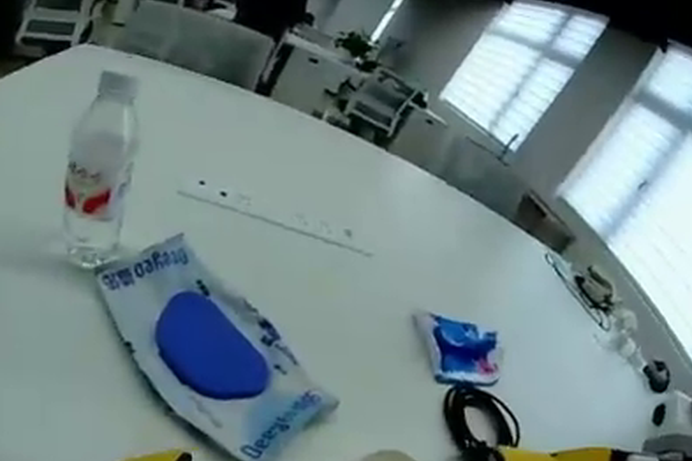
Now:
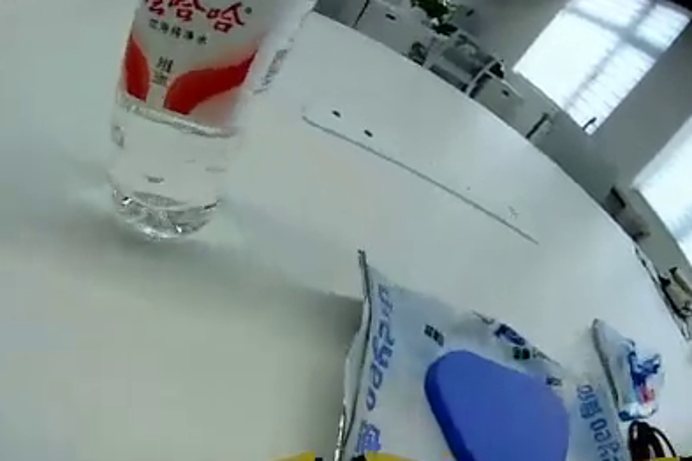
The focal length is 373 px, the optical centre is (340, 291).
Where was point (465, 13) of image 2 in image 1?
[395, 45]
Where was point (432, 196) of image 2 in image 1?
[265, 231]
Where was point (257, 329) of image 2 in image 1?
[131, 308]
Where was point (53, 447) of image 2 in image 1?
[39, 352]
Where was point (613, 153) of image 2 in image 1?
[537, 167]
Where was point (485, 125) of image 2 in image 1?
[369, 165]
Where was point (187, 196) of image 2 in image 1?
[99, 246]
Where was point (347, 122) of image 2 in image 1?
[209, 188]
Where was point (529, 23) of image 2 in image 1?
[454, 49]
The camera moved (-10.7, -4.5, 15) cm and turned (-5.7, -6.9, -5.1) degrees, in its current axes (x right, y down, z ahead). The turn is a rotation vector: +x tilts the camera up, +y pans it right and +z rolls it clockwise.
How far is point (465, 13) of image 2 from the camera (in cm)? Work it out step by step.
In image 1: (395, 45)
Lens distortion: too large to triangulate
Depth ≈ 443.0 cm
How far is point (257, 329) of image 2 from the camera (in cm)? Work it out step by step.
In image 1: (131, 308)
Lens distortion: too large to triangulate
Depth ≈ 14.8 cm
